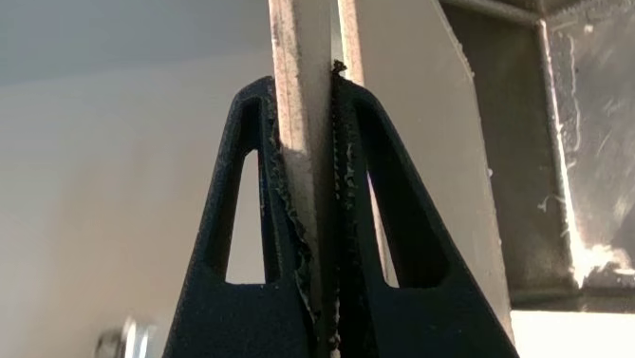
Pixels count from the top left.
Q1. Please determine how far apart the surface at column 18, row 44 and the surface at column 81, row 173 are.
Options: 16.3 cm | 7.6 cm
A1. 16.3 cm

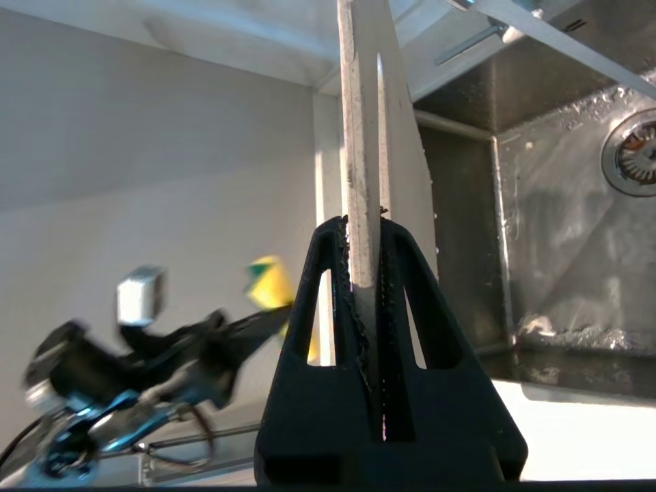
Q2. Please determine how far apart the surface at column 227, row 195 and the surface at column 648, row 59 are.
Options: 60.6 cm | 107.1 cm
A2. 60.6 cm

